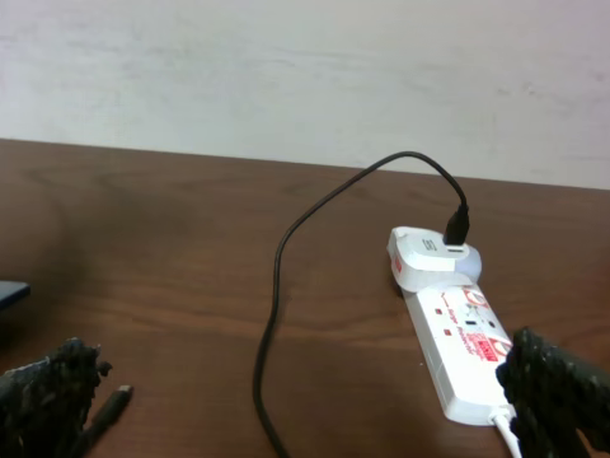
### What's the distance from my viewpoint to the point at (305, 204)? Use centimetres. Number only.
50.2

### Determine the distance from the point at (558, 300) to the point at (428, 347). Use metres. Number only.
0.163

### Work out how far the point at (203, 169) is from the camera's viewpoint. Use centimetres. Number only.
55.7

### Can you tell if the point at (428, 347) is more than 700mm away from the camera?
no

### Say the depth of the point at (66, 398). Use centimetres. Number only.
7.7

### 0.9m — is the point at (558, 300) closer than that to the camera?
yes

